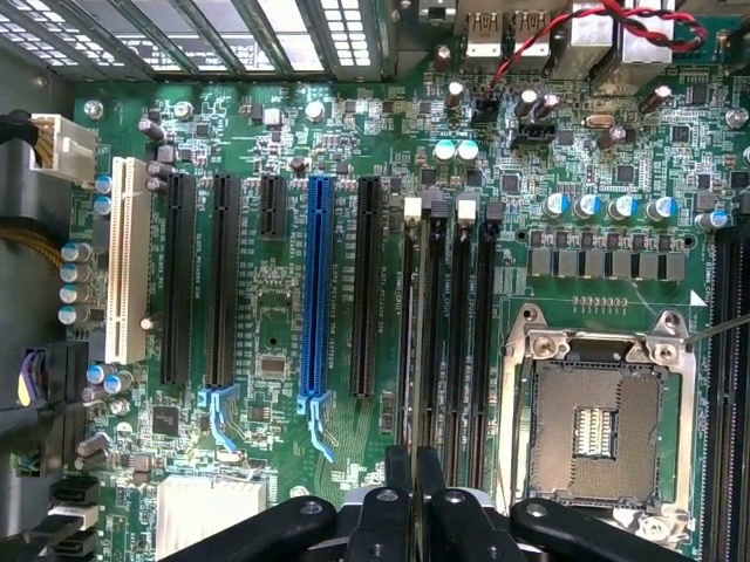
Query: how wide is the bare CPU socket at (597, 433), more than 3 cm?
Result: Yes
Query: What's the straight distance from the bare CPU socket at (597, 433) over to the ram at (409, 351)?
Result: 8.3 cm
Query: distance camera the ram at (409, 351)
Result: 19.3 cm
